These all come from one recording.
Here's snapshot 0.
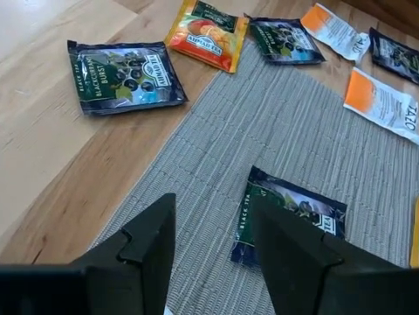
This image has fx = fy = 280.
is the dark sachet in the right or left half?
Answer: left
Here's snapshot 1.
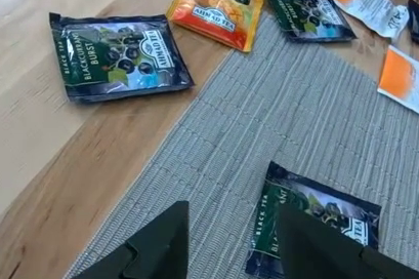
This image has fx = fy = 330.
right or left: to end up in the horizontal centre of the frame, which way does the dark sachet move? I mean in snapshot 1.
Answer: right
